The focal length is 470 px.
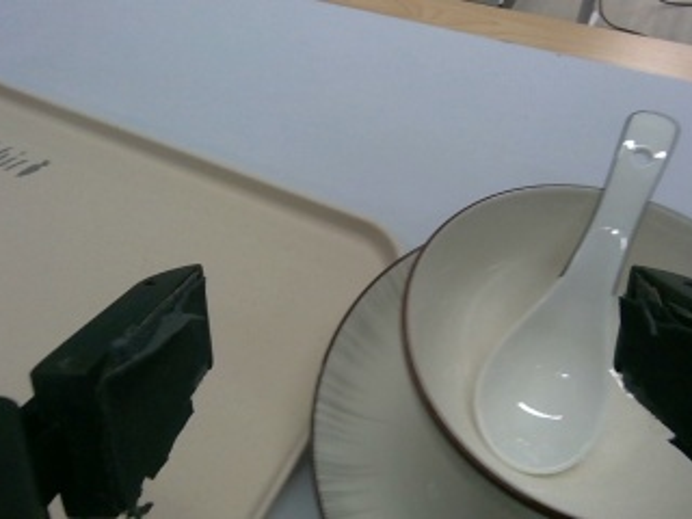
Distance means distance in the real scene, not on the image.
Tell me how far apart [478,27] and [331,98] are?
0.608 ft

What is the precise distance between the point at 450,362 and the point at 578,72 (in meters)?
0.281

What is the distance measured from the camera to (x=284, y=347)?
21.9 centimetres

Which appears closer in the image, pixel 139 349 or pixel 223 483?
pixel 139 349

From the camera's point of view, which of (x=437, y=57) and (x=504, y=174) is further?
(x=437, y=57)

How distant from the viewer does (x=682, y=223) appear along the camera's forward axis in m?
0.155

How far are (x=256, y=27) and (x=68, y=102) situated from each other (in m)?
0.165

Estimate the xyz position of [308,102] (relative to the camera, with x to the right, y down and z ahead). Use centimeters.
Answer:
(-2.7, -11.3, 34.1)

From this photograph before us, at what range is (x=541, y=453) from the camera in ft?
0.537

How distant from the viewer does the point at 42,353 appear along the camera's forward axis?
0.226 m

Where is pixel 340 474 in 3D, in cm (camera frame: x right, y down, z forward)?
(-0.2, 7.5, 16.4)

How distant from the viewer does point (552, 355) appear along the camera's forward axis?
6.69 inches

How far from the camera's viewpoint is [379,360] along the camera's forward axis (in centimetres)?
19.8

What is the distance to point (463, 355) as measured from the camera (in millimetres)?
179

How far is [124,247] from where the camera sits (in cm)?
26.3

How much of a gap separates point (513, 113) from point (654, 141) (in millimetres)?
166

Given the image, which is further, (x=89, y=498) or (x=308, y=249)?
(x=308, y=249)

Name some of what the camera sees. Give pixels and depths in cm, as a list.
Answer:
- plate (368, 431): 18.2 cm
- small bowl (476, 293): 17.9 cm
- spoon (563, 366): 16.8 cm
